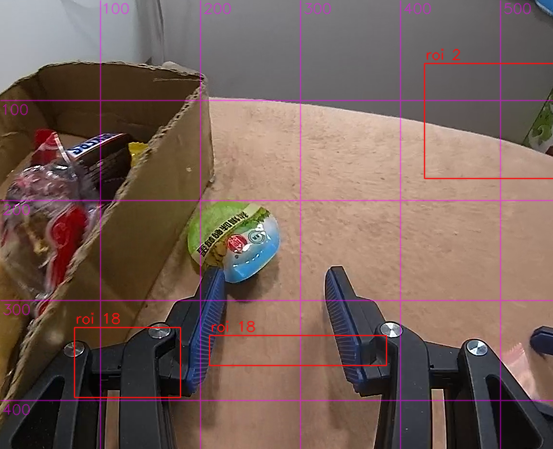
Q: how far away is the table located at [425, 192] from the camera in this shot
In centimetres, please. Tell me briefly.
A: Approximately 18.0 cm.
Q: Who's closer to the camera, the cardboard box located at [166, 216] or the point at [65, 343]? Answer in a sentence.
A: That would be the point at [65, 343].
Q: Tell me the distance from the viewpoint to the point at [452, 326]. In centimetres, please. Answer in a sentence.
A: The camera is 12.8 cm from the point at [452, 326].
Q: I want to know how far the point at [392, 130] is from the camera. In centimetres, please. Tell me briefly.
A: 21.6 cm or so.
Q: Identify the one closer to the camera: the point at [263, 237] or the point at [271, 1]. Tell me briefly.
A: The point at [263, 237], I think.
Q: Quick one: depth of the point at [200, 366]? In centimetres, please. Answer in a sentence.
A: I'd estimate 7.7 cm.
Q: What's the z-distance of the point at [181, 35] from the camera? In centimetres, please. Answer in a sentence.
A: The point at [181, 35] sits about 52.2 cm away.
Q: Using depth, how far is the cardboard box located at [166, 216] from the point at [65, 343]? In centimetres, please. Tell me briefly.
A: Around 7.0 cm, point to point.
